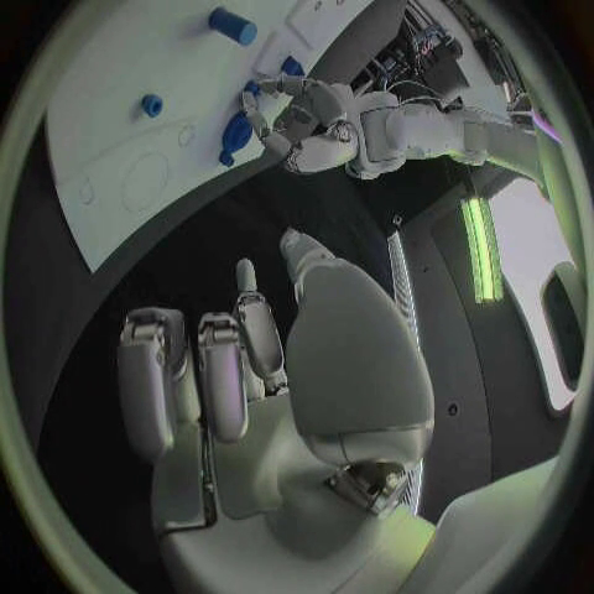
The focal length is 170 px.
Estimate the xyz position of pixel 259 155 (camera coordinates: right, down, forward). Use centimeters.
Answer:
(-8.2, -27.9, 35.2)

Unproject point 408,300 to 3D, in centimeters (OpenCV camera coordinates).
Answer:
(161.8, 4.3, 198.8)

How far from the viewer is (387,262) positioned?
8.494ft

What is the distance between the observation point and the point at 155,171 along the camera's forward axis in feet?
0.421

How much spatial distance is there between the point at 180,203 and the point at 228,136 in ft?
0.430

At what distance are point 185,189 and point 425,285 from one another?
100.26 inches

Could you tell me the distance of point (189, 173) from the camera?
0.188 meters

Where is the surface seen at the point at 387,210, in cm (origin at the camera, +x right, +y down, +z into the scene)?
(182.4, -130.5, 272.9)

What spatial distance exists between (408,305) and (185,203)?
248.4 centimetres

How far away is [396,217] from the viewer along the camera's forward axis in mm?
2720

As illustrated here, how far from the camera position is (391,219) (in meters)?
2.796

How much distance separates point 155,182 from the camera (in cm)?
13.9

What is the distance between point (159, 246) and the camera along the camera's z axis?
0.239 metres

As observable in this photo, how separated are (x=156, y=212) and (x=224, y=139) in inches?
5.06

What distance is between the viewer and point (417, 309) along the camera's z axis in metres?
1.805

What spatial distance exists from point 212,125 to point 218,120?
0.010m

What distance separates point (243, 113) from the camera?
17.9 cm

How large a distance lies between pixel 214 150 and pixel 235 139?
3.5cm
